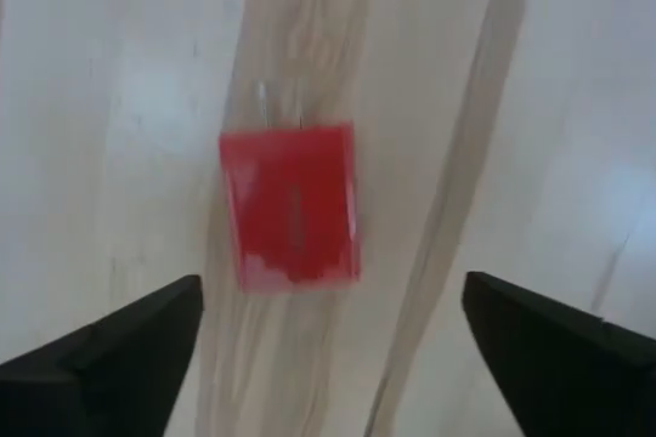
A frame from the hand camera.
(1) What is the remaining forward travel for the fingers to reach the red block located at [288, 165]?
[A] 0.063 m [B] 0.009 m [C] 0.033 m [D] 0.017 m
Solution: C
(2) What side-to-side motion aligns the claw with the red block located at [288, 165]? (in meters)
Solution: left 0.015 m
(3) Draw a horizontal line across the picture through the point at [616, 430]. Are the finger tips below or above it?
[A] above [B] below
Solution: A
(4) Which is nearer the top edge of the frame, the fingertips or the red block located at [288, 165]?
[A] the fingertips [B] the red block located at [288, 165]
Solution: B
